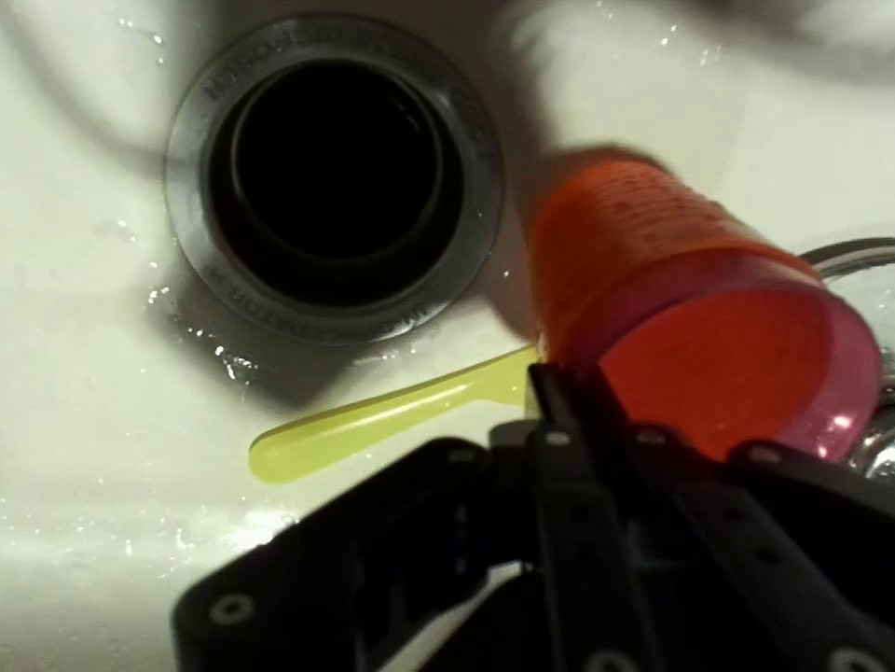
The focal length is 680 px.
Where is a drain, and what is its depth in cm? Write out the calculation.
Position in the image: (334, 164)
Edges: (167, 179), (502, 179)
Apparent size = 502 - 167 = 335 px
Actual size: about 11.1 cm
Depth = focal length * actual size / apparent size = 680 * 11.1 / 335 = 22.5 cm
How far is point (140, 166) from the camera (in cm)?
21.8
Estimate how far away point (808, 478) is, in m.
0.112
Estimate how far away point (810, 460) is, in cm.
11.8
